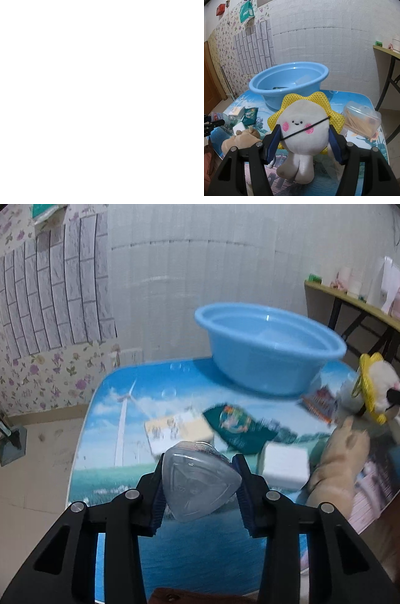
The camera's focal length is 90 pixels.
Tell me how much more distant pixel [358, 135] is than the white sun plush at pixel [304, 130]. A rough figure will do.
Roughly 69 millimetres.
How far into the scene is pixel [292, 67], counting from the camera? A rough figure will do.
Roughly 388 millimetres.
depth check: pixel [275, 53] vs pixel [260, 68], which is farther
Pixel [260, 68].
Range to pixel [292, 110]? A rough figure will do.
Roughly 122 millimetres.
depth of pixel [359, 69] relative to pixel [304, 66], how much more
A rough figure will do.
Roughly 297 millimetres.
